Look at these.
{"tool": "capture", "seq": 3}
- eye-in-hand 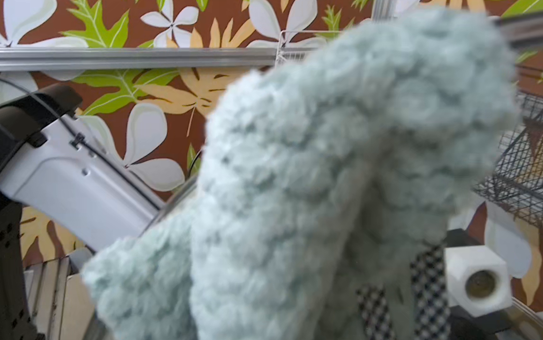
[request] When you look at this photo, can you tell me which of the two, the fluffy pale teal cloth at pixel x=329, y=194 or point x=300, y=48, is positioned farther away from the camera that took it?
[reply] point x=300, y=48
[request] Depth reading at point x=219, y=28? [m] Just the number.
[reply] 0.595
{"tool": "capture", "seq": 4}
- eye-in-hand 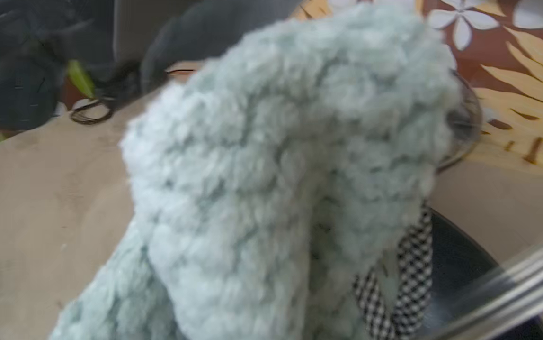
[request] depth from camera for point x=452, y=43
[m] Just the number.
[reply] 0.524
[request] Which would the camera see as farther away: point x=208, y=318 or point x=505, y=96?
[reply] point x=505, y=96
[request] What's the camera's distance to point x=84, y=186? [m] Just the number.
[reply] 0.468
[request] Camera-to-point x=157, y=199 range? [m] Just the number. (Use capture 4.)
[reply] 0.059
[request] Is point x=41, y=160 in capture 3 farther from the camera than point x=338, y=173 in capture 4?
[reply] Yes
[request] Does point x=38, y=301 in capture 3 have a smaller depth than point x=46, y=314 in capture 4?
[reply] No
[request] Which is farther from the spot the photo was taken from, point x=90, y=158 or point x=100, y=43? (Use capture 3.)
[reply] point x=100, y=43
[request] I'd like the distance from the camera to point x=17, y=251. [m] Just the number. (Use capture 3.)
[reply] 0.295
